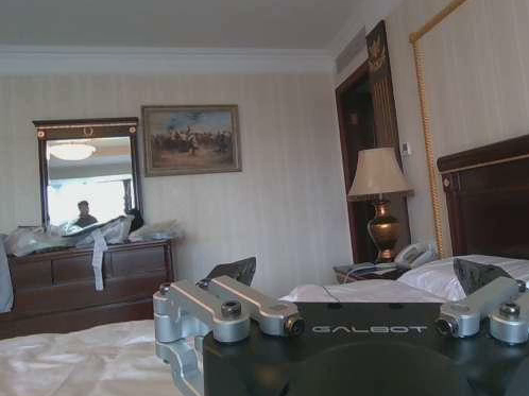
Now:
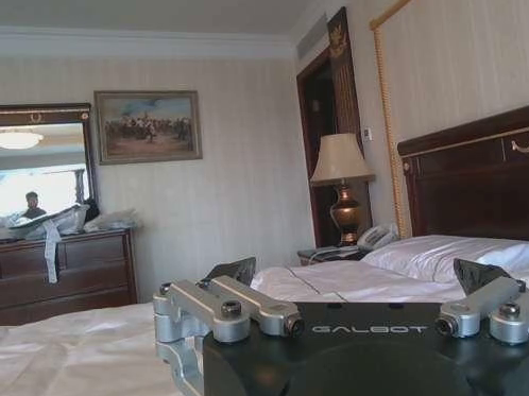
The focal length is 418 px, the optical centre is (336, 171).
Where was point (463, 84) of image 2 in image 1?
[507, 98]
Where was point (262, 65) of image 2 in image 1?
[302, 79]
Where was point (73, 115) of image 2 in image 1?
[122, 129]
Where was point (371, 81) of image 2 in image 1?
[410, 94]
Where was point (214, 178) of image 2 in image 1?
[253, 191]
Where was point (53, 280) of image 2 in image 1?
[100, 288]
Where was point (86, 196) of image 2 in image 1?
[132, 207]
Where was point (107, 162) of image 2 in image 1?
[152, 174]
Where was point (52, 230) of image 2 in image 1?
[100, 239]
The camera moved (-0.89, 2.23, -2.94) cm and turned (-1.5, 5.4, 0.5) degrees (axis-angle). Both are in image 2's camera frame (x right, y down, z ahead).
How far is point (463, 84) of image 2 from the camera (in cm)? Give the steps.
Same point in image 1: (507, 98)
Lens distortion: small
Corrected for the turn = (507, 98) rotated by (1.5, -5.4, -0.5) degrees = (463, 88)
Parallax in y = 88 - 84 = 4 px, too small to triangulate
Depth ≈ 195.2 cm
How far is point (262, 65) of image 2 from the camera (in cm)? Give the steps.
Same point in image 1: (302, 79)
Lens distortion: small
Corrected for the turn = (302, 79) rotated by (1.5, -5.4, -0.5) degrees = (261, 67)
Parallax in y = 67 - 65 = 2 px, too small to triangulate
Depth ≈ 396.4 cm
